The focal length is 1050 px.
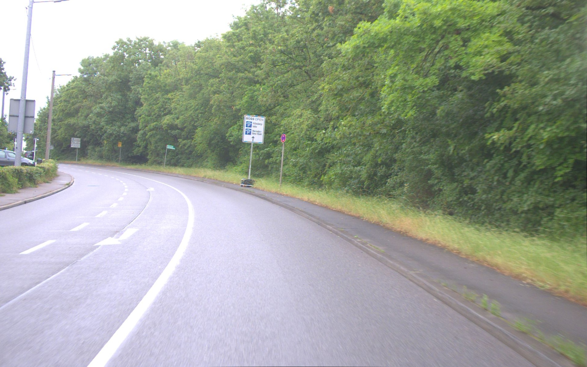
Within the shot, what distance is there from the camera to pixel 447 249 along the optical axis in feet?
60.2

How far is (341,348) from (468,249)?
29.1ft

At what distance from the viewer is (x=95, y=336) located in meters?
9.27

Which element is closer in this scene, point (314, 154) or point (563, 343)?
point (563, 343)

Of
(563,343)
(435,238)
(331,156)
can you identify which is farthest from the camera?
(331,156)

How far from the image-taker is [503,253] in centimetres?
1538

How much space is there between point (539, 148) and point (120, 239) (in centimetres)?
873

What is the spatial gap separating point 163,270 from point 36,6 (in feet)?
122

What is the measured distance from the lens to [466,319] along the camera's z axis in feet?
34.1

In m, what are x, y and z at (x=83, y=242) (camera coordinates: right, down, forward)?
(-3.85, 1.16, 19.42)

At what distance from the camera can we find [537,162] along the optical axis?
2091 centimetres

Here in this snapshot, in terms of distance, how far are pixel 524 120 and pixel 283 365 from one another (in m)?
14.9

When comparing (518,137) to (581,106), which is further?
(518,137)

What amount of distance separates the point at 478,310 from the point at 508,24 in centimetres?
1222

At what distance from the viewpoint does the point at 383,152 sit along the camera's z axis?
39620 mm

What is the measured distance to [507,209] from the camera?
80.7 ft

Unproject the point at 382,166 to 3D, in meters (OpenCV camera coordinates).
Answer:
(3.45, -0.51, 39.61)

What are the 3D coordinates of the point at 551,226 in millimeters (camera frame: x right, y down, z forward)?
(5150, 915, 20772)

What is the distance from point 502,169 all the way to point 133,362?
50.8ft

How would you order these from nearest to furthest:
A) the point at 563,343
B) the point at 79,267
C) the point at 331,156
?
the point at 563,343 → the point at 79,267 → the point at 331,156

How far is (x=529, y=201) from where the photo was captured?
20.9 metres

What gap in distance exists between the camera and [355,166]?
42.6 metres

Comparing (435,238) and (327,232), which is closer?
(435,238)
